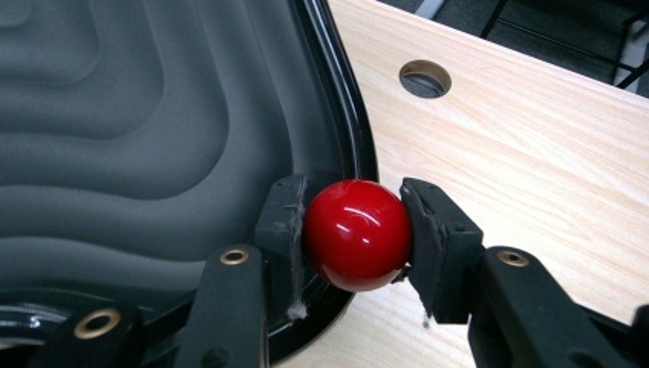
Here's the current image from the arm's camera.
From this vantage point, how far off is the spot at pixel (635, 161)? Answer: 27.9 cm
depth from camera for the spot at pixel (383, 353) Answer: 20.6 cm
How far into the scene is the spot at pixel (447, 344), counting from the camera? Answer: 21.0 cm
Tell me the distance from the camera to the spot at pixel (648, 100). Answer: 31.3 cm
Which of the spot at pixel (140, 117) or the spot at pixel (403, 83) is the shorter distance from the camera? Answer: the spot at pixel (140, 117)
